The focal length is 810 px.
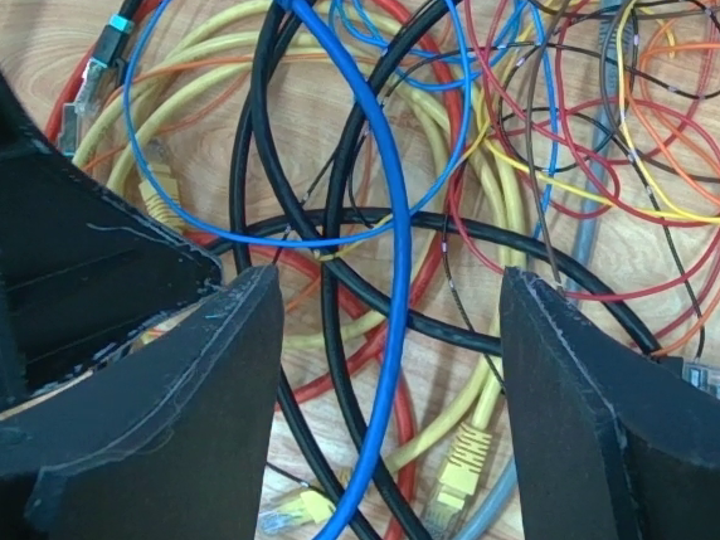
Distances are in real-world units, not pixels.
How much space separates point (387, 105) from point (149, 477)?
0.852 feet

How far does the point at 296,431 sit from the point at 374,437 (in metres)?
0.04

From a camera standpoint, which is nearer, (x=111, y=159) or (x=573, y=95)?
(x=573, y=95)

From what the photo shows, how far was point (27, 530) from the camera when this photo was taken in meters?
0.05

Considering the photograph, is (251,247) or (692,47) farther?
(251,247)

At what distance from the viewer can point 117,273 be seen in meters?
0.24

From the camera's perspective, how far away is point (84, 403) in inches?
3.44

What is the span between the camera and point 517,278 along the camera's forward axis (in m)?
0.13

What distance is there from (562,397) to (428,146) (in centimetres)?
22.8

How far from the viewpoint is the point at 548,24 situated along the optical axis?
305 millimetres

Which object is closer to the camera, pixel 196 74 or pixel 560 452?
pixel 560 452

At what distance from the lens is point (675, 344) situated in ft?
0.93

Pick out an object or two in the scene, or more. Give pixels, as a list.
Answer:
- blue cable (389, 236)

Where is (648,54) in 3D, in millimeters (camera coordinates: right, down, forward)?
(109, -81, 295)

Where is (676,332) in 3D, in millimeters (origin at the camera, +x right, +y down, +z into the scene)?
(112, 22, 286)

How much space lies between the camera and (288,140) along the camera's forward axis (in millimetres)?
328

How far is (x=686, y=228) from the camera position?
288mm

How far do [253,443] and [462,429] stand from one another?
0.583 ft
